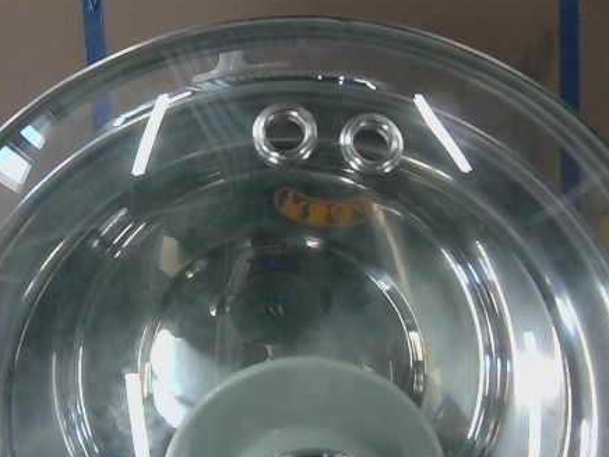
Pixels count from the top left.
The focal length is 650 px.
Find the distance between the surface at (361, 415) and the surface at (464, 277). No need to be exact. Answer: 4 inches.
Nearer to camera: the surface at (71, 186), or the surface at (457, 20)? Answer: The surface at (71, 186).
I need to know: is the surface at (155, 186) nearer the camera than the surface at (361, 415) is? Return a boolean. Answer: False
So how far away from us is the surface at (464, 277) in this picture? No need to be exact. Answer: 10 inches.
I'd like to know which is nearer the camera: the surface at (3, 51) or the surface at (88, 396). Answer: The surface at (88, 396).
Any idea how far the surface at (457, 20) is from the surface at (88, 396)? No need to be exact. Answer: 10 inches.
